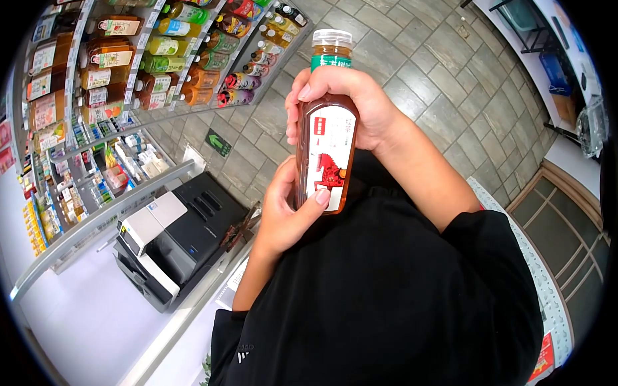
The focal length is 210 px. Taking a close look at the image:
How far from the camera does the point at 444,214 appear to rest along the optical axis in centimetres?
24.4

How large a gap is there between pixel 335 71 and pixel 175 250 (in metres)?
1.507

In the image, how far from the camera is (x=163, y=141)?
1768mm

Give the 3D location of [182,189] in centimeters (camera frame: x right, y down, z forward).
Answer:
(-100.7, -2.1, 140.4)

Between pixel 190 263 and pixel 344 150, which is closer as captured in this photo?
pixel 344 150

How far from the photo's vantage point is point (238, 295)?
0.333m

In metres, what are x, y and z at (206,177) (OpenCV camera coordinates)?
(-0.924, -0.132, 1.685)

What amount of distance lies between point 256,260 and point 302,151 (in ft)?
0.588

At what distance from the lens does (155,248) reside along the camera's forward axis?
1262 mm

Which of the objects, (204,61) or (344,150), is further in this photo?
(204,61)

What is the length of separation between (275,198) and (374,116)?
0.151 meters

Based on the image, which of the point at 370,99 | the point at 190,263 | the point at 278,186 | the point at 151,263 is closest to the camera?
the point at 370,99

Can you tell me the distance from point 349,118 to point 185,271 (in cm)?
154.5

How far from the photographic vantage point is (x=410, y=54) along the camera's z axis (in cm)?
93.9

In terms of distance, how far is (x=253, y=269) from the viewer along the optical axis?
0.290 meters

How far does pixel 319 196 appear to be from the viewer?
0.710 ft

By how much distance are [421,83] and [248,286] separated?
135.7 cm

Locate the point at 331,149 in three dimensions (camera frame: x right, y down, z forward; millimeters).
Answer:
(21, -42, 195)

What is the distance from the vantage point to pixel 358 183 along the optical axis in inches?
12.99

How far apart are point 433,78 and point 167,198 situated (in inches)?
79.82

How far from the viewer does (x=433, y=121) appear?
108.7 centimetres

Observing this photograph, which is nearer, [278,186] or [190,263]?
[278,186]

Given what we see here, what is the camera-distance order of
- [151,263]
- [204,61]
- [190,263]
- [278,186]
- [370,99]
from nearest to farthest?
[370,99] → [278,186] → [204,61] → [151,263] → [190,263]
